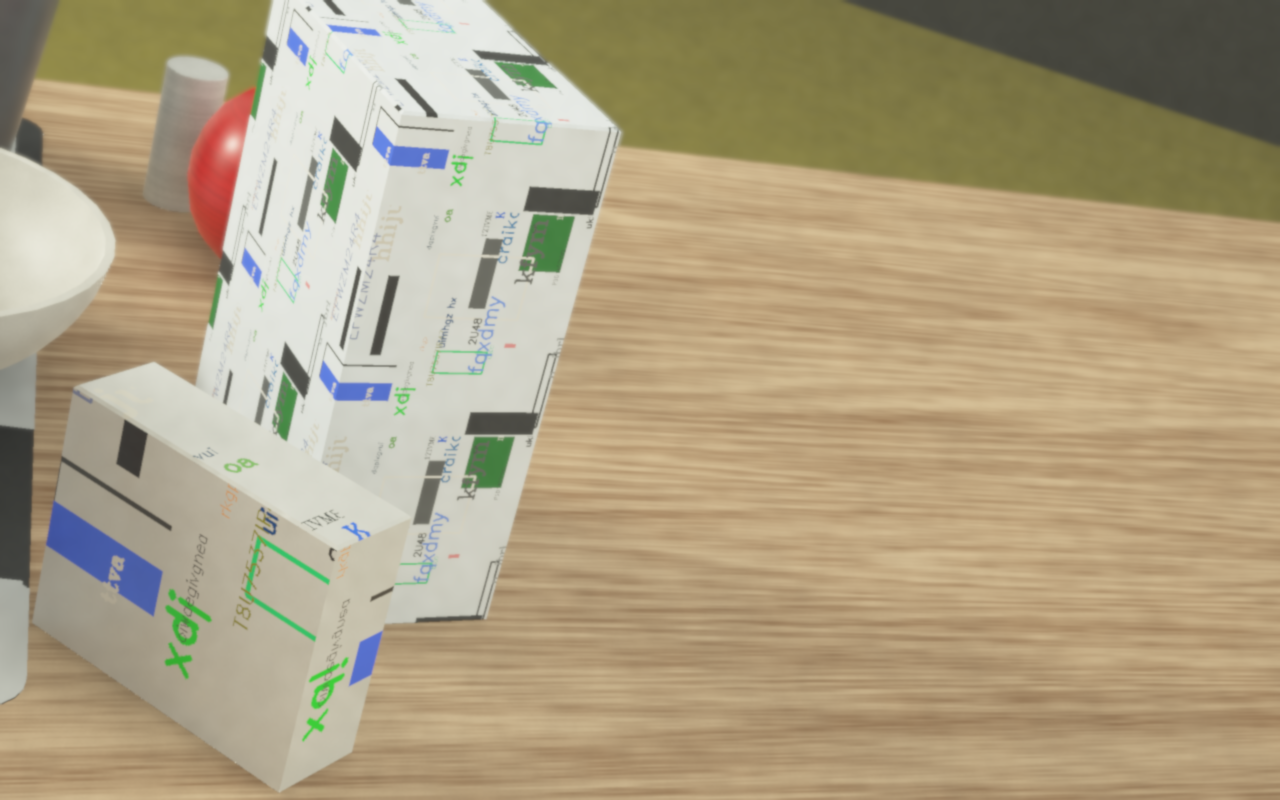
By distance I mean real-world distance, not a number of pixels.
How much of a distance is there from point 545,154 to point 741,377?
0.287 m

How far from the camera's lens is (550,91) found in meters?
0.607

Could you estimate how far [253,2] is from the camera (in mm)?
3065

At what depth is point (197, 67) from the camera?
0.847 metres

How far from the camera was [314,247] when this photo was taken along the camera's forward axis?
610mm

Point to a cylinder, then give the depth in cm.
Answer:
(181, 127), 84.5 cm

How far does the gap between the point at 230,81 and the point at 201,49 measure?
10.2cm

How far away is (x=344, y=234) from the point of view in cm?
59.3

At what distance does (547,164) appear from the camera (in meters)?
0.589

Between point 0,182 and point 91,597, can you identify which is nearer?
point 91,597

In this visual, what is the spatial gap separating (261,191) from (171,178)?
0.222m

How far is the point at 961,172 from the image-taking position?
3.227 m

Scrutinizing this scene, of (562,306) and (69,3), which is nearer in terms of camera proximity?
(562,306)

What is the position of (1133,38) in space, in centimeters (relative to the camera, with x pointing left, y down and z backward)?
(-83.1, -60.9, -381.5)

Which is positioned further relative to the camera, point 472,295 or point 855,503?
point 855,503

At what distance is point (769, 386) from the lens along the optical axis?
2.828 ft

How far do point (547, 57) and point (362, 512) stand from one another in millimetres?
2693

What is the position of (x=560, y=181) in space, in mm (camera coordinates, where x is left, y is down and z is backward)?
(21, -57, -594)
